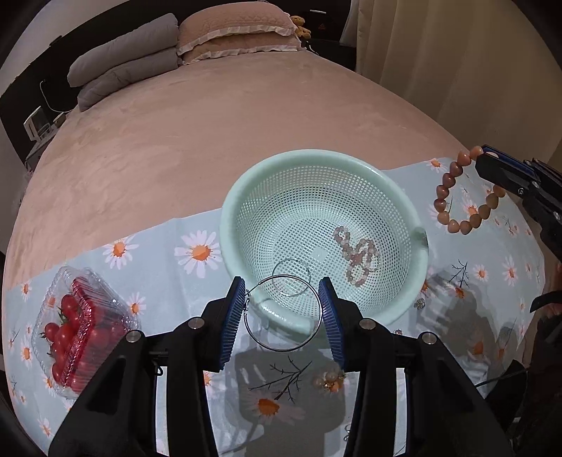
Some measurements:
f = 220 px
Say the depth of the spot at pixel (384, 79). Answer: approximately 1078 mm
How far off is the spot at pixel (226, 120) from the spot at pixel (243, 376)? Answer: approximately 454 mm
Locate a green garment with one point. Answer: no green garment in this image
